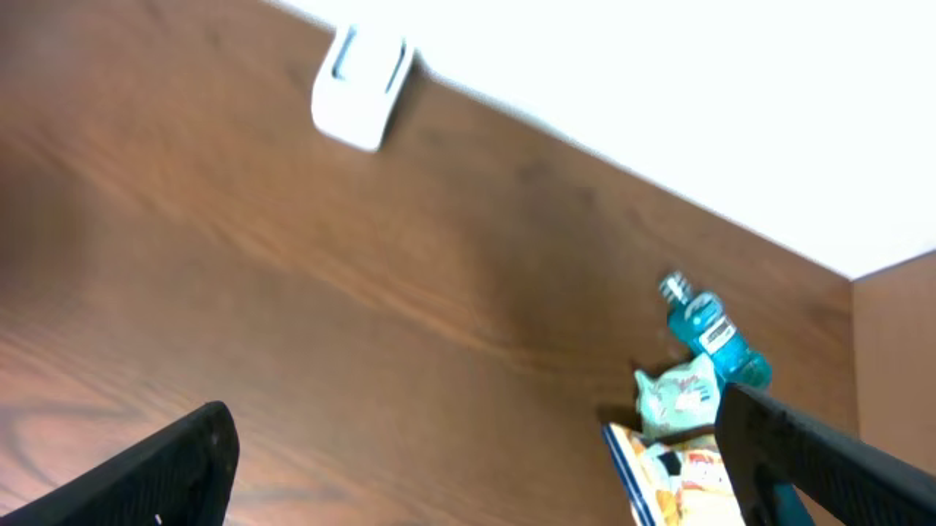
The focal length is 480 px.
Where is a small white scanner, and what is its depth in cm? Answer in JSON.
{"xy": [369, 59], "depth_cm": 55.3}
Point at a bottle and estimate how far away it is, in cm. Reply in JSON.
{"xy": [699, 323], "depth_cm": 58.8}
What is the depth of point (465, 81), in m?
0.659
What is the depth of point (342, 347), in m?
0.498
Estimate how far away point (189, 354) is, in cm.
45.7
